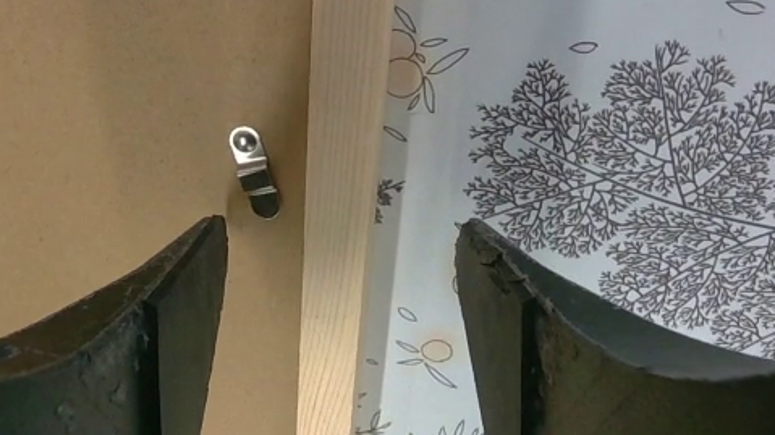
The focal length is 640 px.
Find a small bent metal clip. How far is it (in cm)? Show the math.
Location: (245, 141)
Opposite edges: (239, 127), (268, 217)
Size in the image = √((268 − 239)² + (217 − 127)²) = 95 px
Actual size ≈ 2.4 cm
Depth = focal length × actual size ÷ size in the image = 640 × 2.4 ÷ 95 = 16.2 cm
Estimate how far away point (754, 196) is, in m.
0.15
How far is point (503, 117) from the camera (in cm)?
14.8
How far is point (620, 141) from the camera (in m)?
0.15
